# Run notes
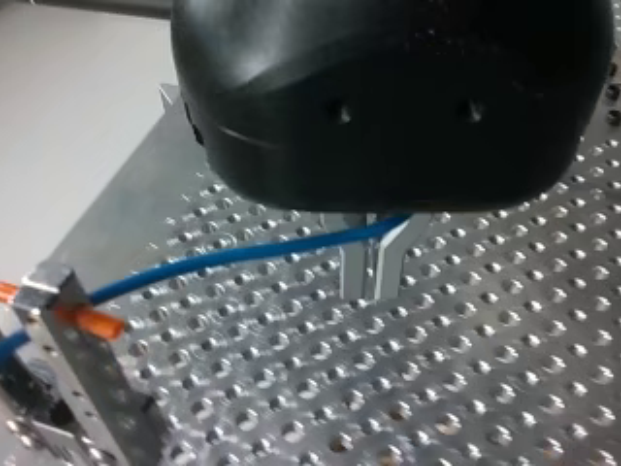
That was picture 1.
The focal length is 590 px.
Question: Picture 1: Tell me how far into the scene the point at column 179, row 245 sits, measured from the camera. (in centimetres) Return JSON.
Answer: {"value_cm": 31.4}

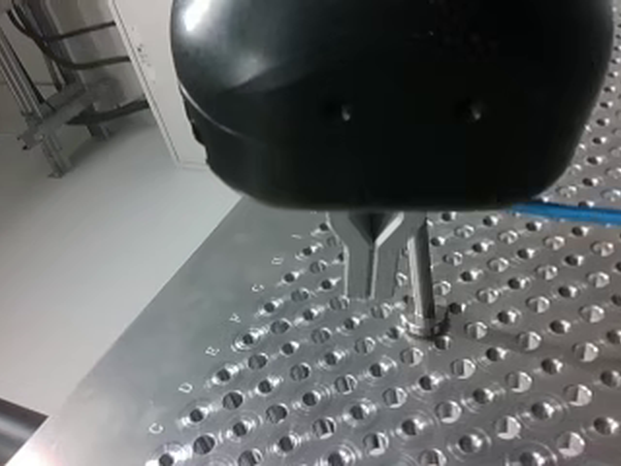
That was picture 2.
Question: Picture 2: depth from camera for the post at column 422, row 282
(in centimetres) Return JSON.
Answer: {"value_cm": 22.7}

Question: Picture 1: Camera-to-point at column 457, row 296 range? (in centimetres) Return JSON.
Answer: {"value_cm": 28.4}

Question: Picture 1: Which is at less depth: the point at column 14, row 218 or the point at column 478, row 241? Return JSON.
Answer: {"value": "point at column 478, row 241"}

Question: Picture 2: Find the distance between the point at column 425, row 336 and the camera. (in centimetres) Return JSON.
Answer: {"value_cm": 23.7}

